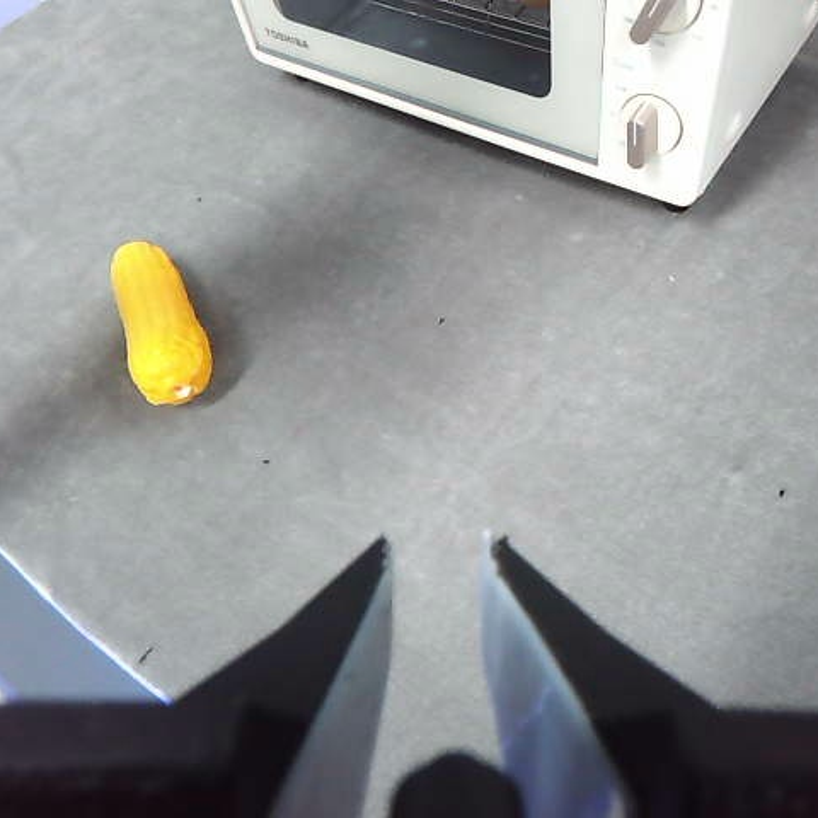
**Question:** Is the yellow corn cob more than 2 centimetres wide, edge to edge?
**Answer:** Yep.

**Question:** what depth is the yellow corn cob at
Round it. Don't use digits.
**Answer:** Forty-five centimetres.

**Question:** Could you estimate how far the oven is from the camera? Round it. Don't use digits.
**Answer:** Forty-three centimetres.

